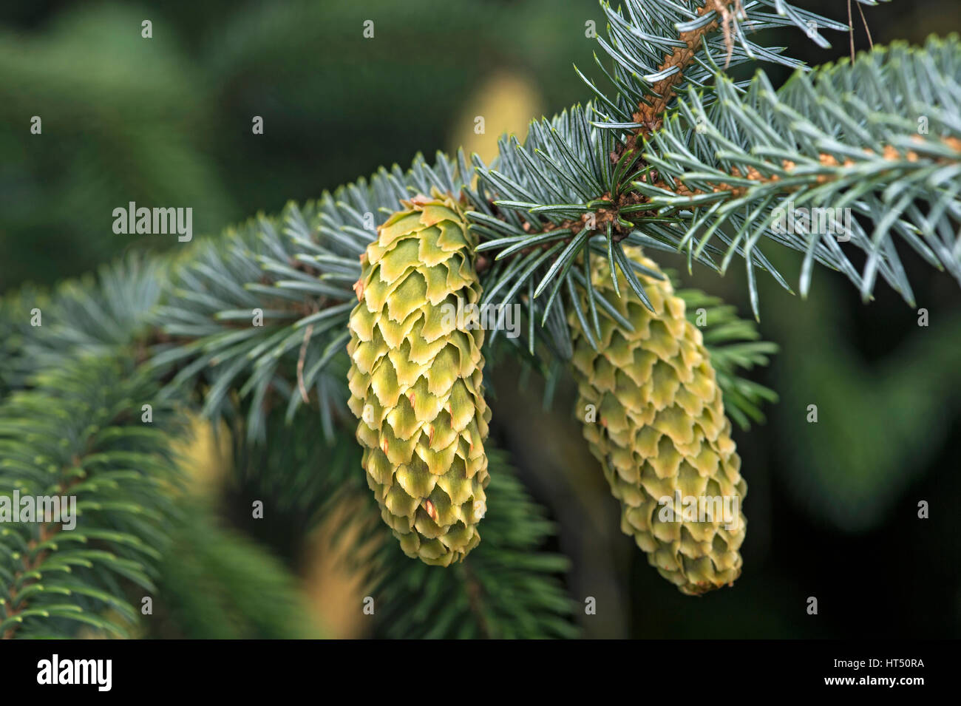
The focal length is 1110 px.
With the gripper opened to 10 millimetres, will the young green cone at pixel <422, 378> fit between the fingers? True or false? false
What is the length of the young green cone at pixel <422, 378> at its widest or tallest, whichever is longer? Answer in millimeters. 69 millimetres
